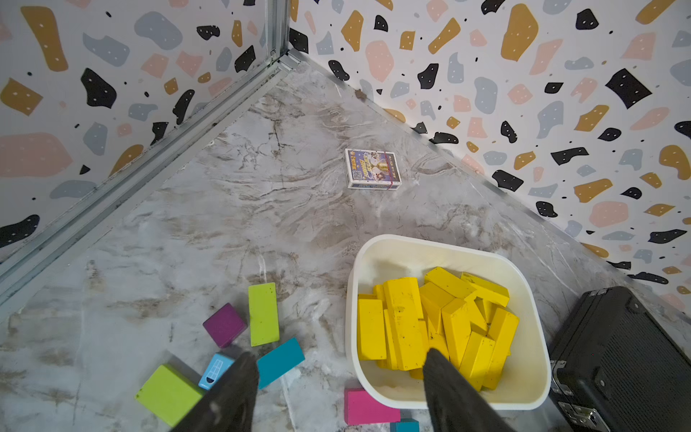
Query: How distant is the yellow bar at 481,345 from the gripper fingertips? Answer in a sentence.
Result: That's about 25.8 centimetres.
Query: What does the arm have to do, in the gripper's frame, to bring its fingertips to the pink block at 365,411? Answer in a sentence.
Result: It's 2.5 centimetres to the right, 19.0 centimetres down and 8.2 centimetres forward.
Query: Looking at this frame, should the TCP go left to align with the white bin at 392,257? (Y/N)
Result: N
Query: how far in front of the tool tip is the white bin, along the approach
Tell me briefly.
Result: Approximately 20.7 centimetres.
